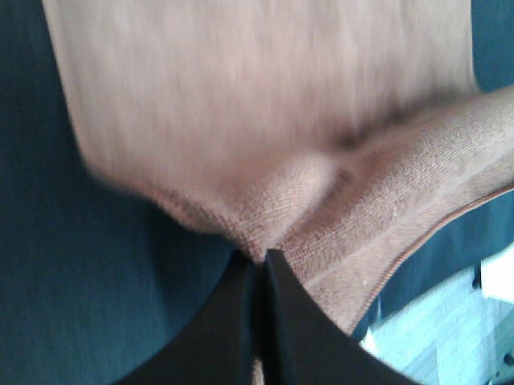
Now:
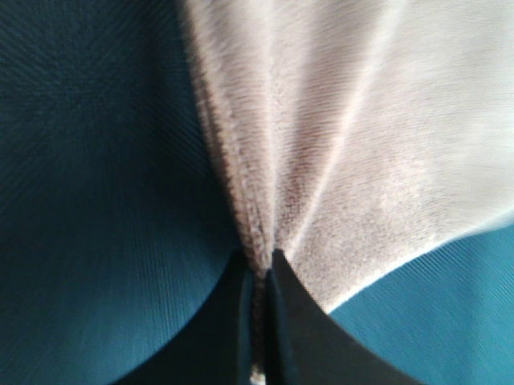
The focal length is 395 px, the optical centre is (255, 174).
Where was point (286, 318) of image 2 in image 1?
on the gripper
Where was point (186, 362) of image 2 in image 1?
on the gripper
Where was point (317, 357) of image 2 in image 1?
on the gripper
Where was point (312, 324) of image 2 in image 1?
on the gripper
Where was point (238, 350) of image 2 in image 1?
on the gripper
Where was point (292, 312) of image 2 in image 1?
on the gripper
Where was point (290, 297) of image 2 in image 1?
on the gripper
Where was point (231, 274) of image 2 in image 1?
on the gripper
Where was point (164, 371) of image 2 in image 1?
on the gripper
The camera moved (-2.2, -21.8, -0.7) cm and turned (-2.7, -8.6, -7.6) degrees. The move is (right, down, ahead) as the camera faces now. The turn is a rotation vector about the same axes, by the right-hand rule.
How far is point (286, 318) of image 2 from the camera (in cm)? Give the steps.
Same point in image 1: it moves with the camera, so can't triangulate
Estimated depth ≈ 8.0 cm
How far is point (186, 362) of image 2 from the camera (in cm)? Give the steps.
Same point in image 1: it moves with the camera, so can't triangulate
Estimated depth ≈ 6.5 cm
